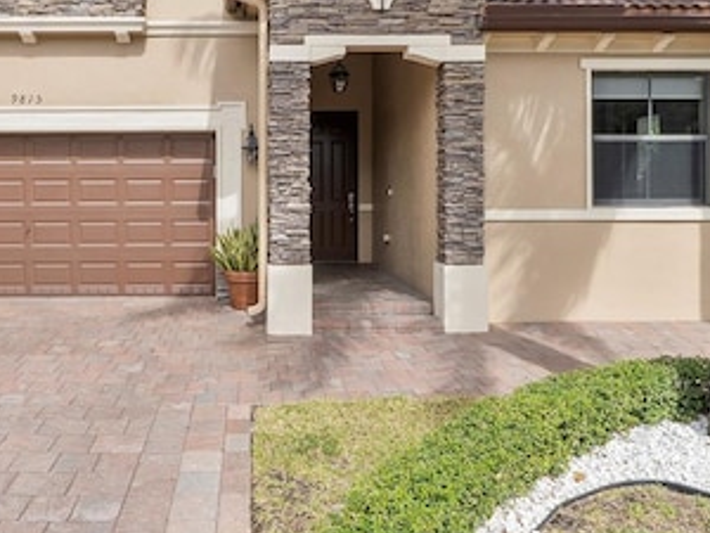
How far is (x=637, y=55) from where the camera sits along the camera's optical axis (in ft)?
28.1

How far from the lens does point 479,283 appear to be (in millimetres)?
7898

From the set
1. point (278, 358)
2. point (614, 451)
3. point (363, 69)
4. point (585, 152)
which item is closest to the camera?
point (614, 451)

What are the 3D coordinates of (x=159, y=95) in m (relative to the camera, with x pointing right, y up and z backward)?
(-2.99, 2.60, -8.99)

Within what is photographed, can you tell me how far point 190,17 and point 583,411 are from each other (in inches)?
298

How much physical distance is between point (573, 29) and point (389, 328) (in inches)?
171

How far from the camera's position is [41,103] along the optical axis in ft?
28.6

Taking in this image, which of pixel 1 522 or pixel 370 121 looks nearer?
pixel 1 522

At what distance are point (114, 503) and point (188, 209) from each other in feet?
19.8

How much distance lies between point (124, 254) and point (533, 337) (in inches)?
230

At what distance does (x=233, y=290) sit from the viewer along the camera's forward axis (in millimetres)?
8699

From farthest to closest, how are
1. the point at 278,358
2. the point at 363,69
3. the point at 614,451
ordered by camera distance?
the point at 363,69
the point at 278,358
the point at 614,451

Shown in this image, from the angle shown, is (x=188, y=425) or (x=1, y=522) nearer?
(x=1, y=522)

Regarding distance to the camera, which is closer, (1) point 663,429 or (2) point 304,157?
(1) point 663,429

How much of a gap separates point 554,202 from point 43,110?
741cm

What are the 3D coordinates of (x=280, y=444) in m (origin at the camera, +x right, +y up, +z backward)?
(-0.58, -1.26, -4.70)

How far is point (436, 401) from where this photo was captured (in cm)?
574

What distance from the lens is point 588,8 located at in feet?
26.1

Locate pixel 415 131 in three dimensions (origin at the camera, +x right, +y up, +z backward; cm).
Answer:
(80, 195, -899)

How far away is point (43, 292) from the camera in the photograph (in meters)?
9.14

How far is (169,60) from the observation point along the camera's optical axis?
896 cm

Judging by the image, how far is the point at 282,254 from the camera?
7402 millimetres

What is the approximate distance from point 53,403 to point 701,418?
5036 millimetres
